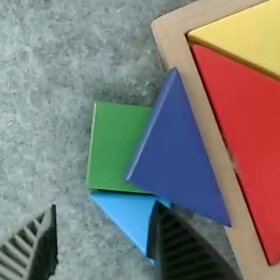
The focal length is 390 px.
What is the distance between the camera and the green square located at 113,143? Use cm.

approx. 15.3 centimetres

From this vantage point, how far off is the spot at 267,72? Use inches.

approx. 6.3 inches

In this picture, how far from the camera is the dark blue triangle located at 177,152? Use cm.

approx. 15.0 centimetres

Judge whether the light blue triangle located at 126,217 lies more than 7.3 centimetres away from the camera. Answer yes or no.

yes

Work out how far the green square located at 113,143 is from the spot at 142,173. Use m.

approx. 0.017 metres

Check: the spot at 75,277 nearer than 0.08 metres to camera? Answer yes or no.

no

